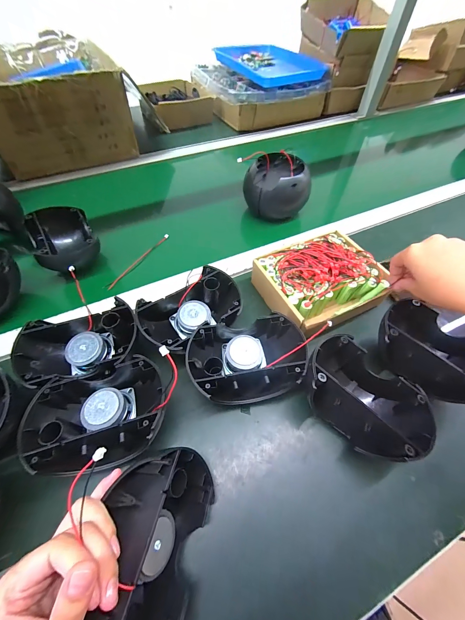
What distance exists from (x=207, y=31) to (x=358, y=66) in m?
1.467

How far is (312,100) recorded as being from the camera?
0.776 m

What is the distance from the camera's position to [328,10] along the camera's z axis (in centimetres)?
79.9

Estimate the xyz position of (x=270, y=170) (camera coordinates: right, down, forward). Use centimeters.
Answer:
(7.5, -27.7, 51.0)

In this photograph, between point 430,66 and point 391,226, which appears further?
point 430,66

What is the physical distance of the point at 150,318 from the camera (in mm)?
344

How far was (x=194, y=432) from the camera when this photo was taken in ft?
0.979

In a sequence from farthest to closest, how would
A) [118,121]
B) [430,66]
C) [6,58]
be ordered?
1. [430,66]
2. [6,58]
3. [118,121]

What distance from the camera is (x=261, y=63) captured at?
0.814 meters

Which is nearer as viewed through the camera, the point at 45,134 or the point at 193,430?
the point at 193,430

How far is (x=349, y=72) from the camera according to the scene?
768mm

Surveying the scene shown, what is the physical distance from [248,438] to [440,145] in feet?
4.898

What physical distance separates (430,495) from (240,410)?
21.3 centimetres

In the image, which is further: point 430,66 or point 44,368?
point 430,66

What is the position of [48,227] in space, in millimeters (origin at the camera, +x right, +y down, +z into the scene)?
(-302, -136, 420)

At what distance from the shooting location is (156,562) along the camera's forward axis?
0.671ft

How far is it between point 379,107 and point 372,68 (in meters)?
0.137

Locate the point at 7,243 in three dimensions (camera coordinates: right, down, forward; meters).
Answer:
(-0.412, -0.123, 0.470)

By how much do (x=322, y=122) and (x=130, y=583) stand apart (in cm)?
110.3

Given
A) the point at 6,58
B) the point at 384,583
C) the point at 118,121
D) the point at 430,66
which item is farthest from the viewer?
the point at 430,66

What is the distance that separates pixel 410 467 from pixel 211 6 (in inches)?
95.66

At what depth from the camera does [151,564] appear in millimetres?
201

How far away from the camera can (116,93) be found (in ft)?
1.866
